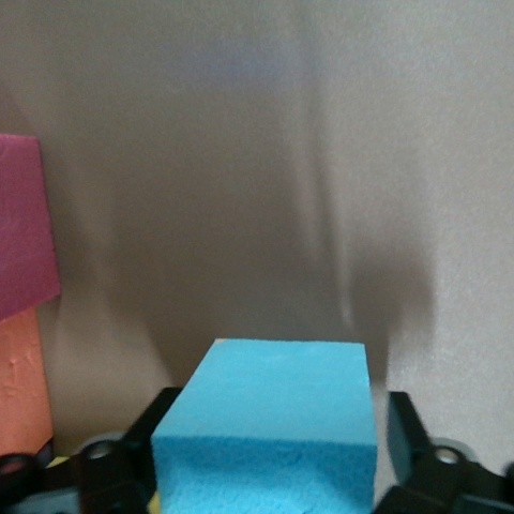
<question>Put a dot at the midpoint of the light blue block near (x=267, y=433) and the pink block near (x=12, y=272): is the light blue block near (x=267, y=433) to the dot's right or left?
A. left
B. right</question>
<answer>B</answer>
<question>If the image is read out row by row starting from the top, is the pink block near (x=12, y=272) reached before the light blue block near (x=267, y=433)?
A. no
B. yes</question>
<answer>B</answer>
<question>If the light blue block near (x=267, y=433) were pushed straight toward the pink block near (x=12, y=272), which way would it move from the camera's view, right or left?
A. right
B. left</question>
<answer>B</answer>
